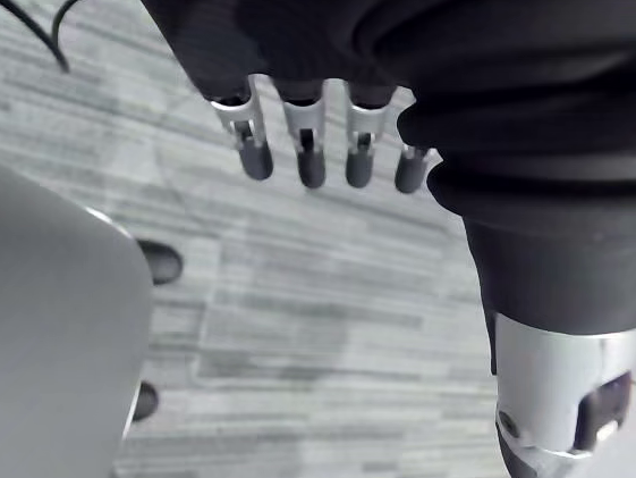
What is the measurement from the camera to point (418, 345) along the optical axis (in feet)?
2.384

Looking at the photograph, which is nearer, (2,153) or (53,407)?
(53,407)

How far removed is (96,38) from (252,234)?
33.7 centimetres

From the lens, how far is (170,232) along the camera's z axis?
0.538m

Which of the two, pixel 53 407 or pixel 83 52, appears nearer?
pixel 53 407

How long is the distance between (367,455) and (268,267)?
46.3 cm

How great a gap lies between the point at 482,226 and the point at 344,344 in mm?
636

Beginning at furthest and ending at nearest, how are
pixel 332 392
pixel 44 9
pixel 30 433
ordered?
1. pixel 332 392
2. pixel 44 9
3. pixel 30 433

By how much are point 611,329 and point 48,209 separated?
185 mm

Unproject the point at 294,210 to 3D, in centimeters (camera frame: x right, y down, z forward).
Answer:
(-4.2, -5.0, 61.0)

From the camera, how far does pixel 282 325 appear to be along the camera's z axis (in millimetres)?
617

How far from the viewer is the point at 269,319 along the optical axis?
1.994ft

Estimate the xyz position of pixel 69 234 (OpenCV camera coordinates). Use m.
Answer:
(-0.102, -0.002, 0.148)

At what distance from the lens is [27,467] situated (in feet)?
0.434

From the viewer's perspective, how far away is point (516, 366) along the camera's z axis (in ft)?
0.238

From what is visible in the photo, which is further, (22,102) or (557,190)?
(22,102)

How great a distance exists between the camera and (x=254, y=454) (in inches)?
24.20

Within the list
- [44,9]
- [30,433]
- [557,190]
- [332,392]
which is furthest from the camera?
[332,392]

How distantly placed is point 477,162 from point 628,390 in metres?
0.077

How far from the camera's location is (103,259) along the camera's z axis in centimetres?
16.3

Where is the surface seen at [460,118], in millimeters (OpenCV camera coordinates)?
(24, -20, 56)

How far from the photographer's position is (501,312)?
0.226 feet
